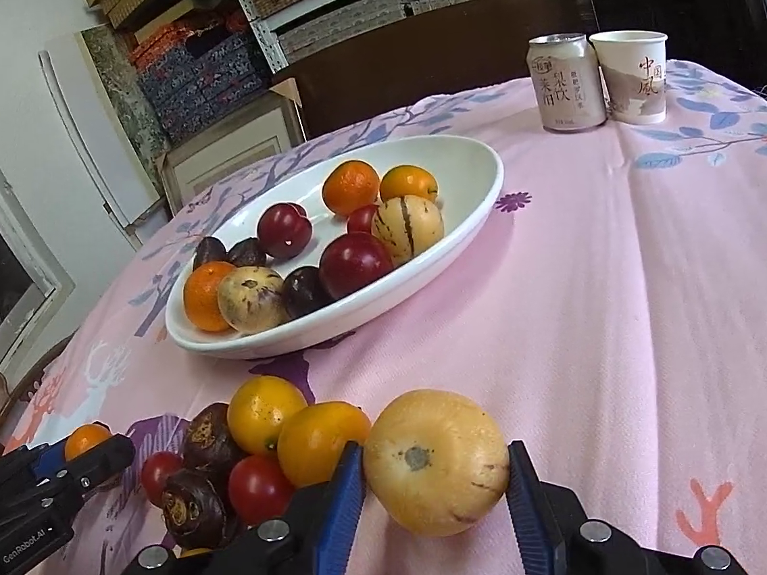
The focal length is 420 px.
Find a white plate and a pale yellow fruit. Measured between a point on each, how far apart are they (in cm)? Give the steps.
White plate: pixel (469, 171), depth ≈ 27.6 cm
Pale yellow fruit: pixel (435, 455), depth ≈ 10.4 cm
Difference in the image plane ≈ 15.3 cm
Depth difference = 27.6 - 10.4 = 17.2 cm
Distance = √(difference in the image plane² + depth difference²) = √(15.3² + 17.2²) = 23.0 cm
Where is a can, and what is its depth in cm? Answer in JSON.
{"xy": [563, 65], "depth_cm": 28.5}
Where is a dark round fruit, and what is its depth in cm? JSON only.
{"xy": [304, 293], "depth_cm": 21.3}
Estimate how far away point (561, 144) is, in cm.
31.7
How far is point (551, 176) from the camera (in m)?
0.280
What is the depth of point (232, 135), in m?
1.100
